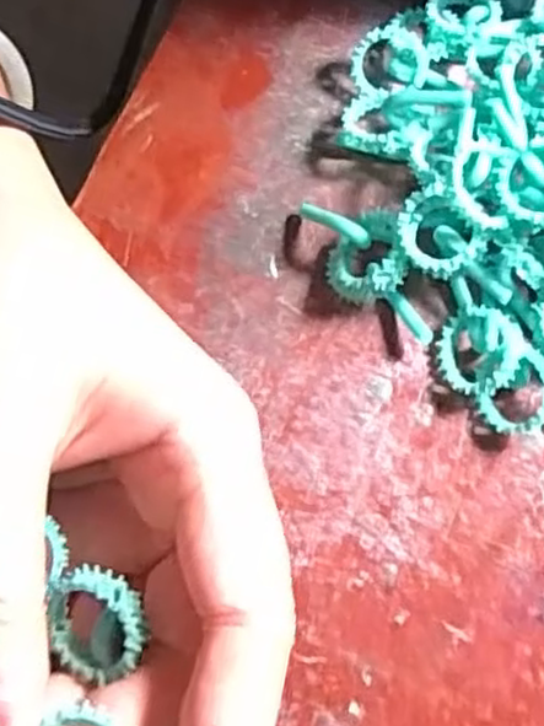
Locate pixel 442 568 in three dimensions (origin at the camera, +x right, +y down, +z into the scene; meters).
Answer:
(0.044, 0.050, 0.230)

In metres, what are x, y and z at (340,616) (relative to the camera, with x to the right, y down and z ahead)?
(0.018, 0.060, 0.230)

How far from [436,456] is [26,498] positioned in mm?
109

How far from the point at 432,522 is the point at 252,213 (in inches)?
3.84

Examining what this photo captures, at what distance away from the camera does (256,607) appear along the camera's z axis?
173 millimetres

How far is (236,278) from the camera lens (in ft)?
0.806

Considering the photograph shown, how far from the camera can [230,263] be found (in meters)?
0.247

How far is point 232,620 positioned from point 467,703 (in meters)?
0.083

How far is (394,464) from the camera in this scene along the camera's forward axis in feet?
0.771

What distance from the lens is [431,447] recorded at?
235mm

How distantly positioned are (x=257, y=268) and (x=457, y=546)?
90 mm

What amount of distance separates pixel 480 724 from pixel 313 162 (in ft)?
0.494

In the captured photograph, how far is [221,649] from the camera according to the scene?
171mm

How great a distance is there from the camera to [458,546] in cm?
23.1

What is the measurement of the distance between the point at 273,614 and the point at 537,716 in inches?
3.49

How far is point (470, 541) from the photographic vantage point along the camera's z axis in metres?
0.231

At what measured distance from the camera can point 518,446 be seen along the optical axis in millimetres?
234

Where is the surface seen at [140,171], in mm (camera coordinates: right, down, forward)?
(-39, -57, 251)
